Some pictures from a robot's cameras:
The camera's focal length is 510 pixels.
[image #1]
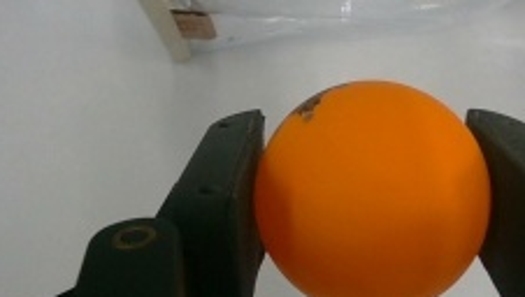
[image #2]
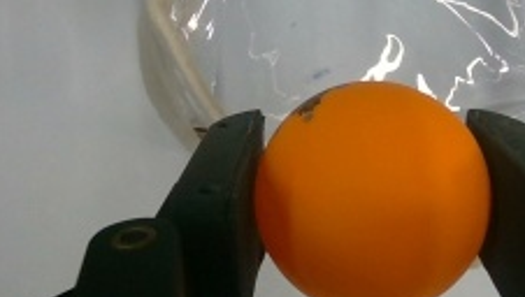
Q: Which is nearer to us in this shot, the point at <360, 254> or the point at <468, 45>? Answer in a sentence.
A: The point at <360, 254> sits closer.
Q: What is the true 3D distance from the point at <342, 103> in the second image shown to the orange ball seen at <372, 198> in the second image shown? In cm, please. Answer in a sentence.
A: I get 2.1 centimeters.
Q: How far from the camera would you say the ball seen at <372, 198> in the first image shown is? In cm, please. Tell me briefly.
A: Roughly 8.0 centimeters from the viewpoint.
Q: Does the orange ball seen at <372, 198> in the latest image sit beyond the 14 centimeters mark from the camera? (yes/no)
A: No
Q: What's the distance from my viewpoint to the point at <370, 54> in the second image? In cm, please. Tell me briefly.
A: About 31.9 centimeters.
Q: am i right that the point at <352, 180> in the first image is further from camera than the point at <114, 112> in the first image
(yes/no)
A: No
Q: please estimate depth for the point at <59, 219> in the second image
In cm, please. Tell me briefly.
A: Approximately 34.9 centimeters.
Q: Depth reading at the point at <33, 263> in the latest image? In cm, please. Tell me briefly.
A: Roughly 35.1 centimeters.
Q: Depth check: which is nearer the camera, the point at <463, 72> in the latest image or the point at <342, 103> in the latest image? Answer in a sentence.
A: That would be the point at <342, 103> in the latest image.
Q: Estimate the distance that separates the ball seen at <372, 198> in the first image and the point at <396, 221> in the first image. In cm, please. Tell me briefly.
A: 0.5 centimeters or so.
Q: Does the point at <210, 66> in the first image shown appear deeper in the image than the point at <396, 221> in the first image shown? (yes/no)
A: Yes
